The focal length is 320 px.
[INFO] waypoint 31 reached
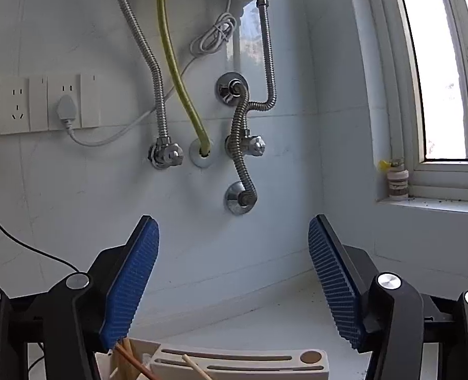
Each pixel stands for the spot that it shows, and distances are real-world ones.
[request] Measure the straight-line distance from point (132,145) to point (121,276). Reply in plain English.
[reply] As the crow flies, point (132,145) to point (121,276) is 446 mm.
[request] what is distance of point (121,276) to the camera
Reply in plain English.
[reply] Seen from the camera, point (121,276) lies at a depth of 85 mm.
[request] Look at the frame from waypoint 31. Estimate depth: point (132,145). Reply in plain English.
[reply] The camera sees point (132,145) at a depth of 498 mm.
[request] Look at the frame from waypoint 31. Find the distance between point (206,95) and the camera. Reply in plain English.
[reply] The depth of point (206,95) is 548 mm.
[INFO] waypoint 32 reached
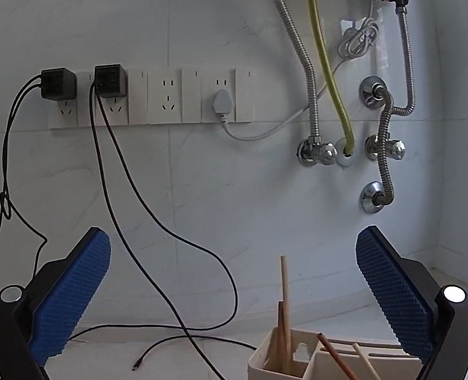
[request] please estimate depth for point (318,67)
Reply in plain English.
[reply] The camera sees point (318,67) at a depth of 503 mm.
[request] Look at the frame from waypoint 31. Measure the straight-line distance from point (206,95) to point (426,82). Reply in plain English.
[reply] distance from point (206,95) to point (426,82) is roughly 445 mm
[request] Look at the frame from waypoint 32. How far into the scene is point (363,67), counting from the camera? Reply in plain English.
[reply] From where the picture was taken, point (363,67) is about 535 mm away.
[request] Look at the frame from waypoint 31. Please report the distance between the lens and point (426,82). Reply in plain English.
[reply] From the lens, point (426,82) is about 522 mm away.
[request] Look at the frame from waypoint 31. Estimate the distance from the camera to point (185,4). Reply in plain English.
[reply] The z-distance from the camera to point (185,4) is 504 mm.
